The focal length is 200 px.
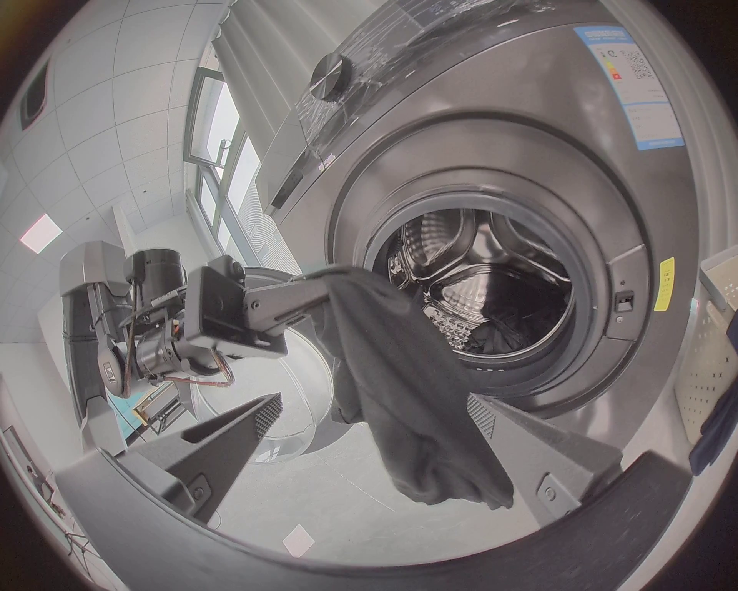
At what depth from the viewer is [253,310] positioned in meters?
0.130

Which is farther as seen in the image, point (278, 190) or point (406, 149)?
point (278, 190)

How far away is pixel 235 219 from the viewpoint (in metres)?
2.206

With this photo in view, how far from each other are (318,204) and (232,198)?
2.613 meters

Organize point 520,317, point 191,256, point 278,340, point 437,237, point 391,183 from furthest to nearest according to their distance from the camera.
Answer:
1. point 191,256
2. point 437,237
3. point 520,317
4. point 391,183
5. point 278,340

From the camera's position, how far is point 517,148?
11.6 centimetres

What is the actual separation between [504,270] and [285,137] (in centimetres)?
52.8

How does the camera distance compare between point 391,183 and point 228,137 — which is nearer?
point 391,183

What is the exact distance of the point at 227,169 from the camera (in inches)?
67.14

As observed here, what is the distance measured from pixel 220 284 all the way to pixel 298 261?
287mm

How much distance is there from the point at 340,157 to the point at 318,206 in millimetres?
84

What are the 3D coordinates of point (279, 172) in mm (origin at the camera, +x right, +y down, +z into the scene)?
(-146, -199, 276)

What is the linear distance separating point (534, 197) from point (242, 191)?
8.366 feet

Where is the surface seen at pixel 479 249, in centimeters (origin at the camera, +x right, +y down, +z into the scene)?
(26.8, -11.1, 44.1)

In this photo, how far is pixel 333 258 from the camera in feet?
1.115

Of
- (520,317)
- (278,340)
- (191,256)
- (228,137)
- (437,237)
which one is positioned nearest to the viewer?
(278,340)

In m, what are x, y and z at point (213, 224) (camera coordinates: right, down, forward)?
(-2.502, -1.142, 2.606)

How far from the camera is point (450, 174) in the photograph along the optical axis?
167mm

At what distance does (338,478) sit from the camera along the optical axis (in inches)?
19.90

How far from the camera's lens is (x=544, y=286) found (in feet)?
1.274

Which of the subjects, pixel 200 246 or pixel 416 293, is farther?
pixel 200 246

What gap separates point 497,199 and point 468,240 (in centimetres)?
32.3

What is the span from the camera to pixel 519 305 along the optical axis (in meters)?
0.447
